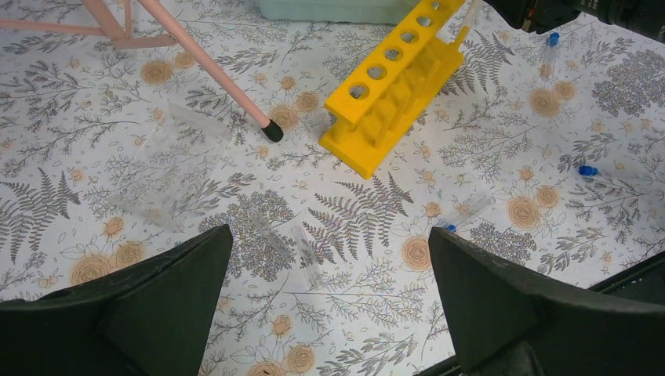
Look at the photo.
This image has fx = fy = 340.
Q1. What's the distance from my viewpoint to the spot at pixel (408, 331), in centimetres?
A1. 37

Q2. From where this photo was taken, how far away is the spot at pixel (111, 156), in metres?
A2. 0.40

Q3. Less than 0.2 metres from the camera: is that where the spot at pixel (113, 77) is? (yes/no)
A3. no

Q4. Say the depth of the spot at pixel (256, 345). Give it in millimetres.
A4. 351

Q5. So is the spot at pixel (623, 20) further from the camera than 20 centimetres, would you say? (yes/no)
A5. yes

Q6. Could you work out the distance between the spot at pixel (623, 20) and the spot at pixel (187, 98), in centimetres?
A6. 44

